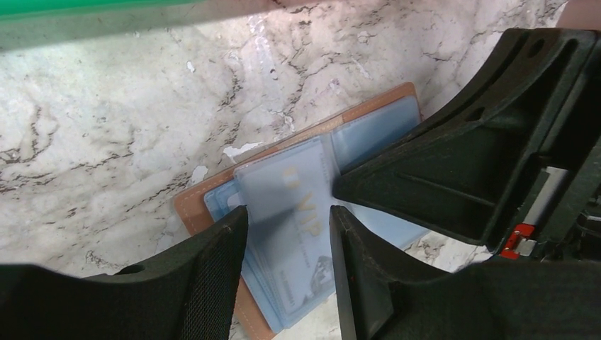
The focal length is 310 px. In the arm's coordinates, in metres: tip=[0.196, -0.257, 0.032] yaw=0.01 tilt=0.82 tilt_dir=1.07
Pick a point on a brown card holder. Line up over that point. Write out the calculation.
Brown card holder: pixel (188, 201)
Spot straight below the gripper: (272, 201)
Error right in the image ≈ -0.043 m
Error up in the image ≈ 0.005 m
Image right, in the arm's axes = (cos(yaw), sin(yaw)) = (cos(0.01), sin(0.01)) = (1.000, 0.010)
Image up, in the arm's axes = (-sin(yaw), cos(yaw)) = (-0.010, 1.000)
Move = error right * image right + error up * image up = -0.043 * (1.000, 0.010) + 0.005 * (-0.010, 1.000) = (-0.043, 0.005) m
Goal = tip + move = (0.196, -0.257) + (-0.043, 0.005) = (0.153, -0.252) m
Distance to move = sqrt((-0.043)^2 + 0.005^2) = 0.043 m
Lined up to begin with (within 0.02 m)? 0.043 >= 0.02, so no
